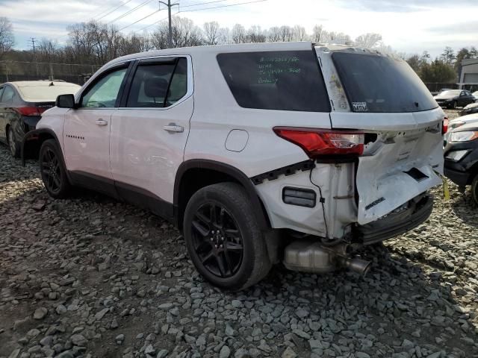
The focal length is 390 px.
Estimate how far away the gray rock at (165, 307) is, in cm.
293.9
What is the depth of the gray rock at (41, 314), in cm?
283.3
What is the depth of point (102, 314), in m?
2.854
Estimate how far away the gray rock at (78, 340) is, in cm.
257.4
